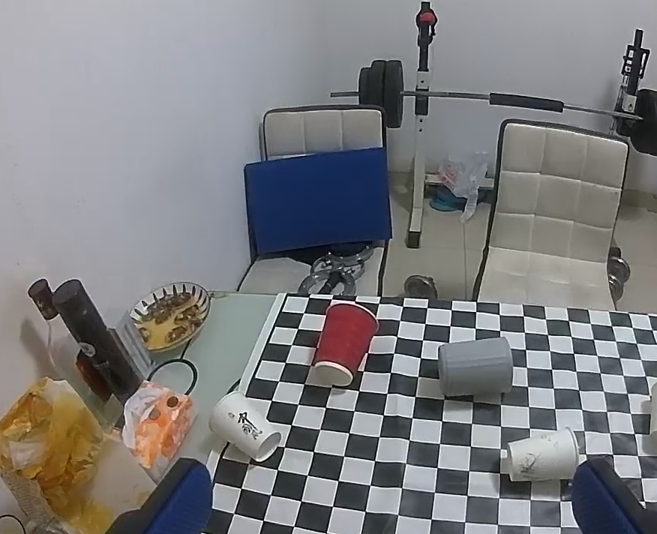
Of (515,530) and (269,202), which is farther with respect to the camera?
(269,202)

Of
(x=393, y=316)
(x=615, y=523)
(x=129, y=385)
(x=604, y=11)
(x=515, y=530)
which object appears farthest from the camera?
(x=604, y=11)

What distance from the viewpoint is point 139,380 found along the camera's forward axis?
71.1cm

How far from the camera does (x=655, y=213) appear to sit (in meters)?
2.286

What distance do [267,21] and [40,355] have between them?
128.1cm

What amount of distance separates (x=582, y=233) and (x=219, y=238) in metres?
1.106

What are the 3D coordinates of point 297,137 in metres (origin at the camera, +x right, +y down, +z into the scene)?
(-0.110, -0.431, 1.495)

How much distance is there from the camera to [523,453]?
1.709 ft

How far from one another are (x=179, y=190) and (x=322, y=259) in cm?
55.9

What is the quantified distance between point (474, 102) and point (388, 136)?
508 mm

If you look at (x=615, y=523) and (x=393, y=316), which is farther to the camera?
(x=393, y=316)

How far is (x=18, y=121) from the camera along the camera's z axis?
1.834 feet

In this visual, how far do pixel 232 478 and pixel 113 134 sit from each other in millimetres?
648

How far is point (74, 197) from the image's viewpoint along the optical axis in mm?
709

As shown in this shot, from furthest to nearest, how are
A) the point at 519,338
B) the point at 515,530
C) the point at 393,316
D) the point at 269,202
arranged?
the point at 269,202
the point at 393,316
the point at 519,338
the point at 515,530

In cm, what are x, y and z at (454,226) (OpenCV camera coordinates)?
(63.8, -21.3, 229.0)

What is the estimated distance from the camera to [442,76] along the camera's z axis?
2168mm

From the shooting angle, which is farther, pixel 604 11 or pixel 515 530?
pixel 604 11

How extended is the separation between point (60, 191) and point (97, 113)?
0.165m

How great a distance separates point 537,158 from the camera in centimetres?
125.3

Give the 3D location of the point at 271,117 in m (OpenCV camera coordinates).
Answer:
(-0.198, -0.500, 1.478)

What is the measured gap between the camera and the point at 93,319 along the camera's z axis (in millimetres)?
605

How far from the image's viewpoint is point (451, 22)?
198.2 centimetres
